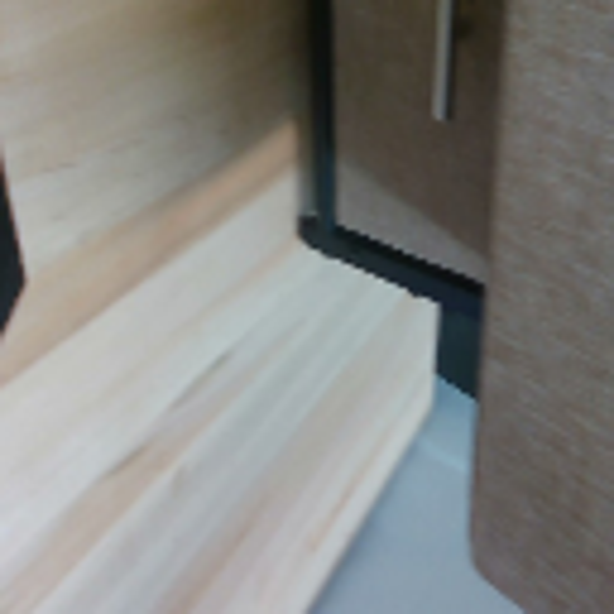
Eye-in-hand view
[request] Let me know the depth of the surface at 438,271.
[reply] 440 mm
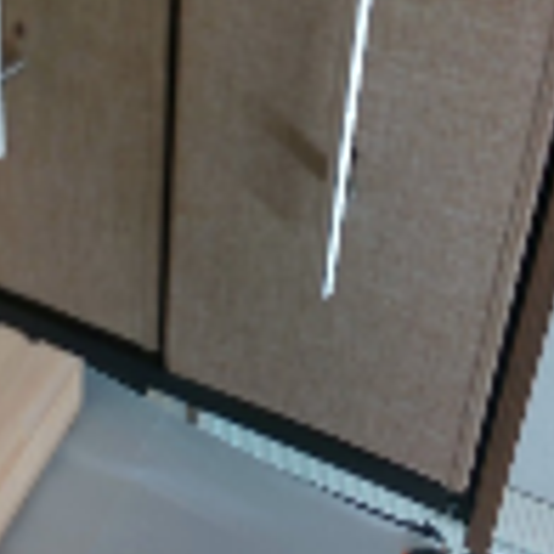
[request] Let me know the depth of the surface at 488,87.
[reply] 353 mm
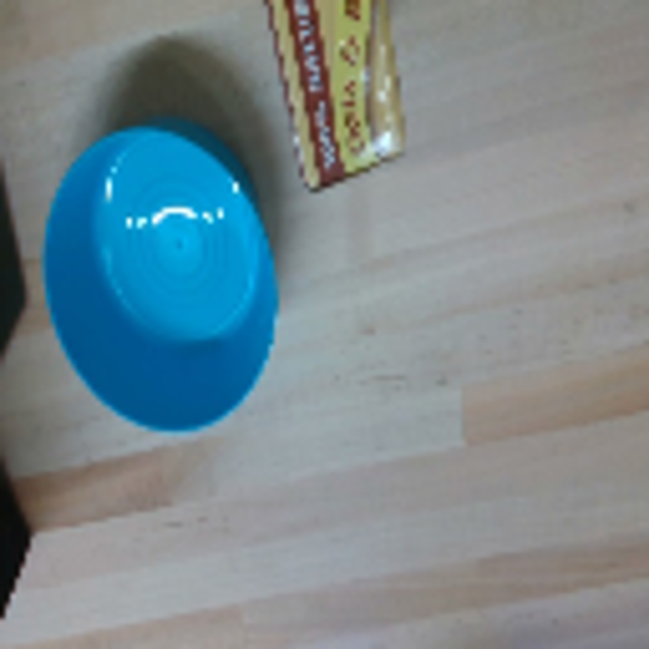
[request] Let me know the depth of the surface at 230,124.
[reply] 309 mm
